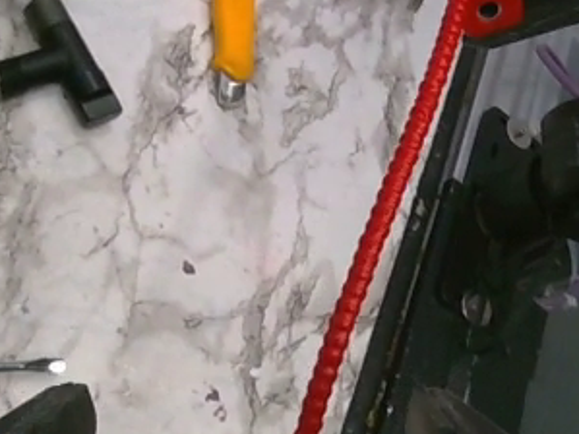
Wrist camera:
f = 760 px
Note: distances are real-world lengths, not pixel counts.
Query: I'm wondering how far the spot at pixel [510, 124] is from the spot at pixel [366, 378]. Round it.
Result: 0.28 meters
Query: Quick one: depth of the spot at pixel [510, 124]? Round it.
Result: 0.67 meters
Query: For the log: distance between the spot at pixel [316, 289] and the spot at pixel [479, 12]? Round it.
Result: 0.31 meters
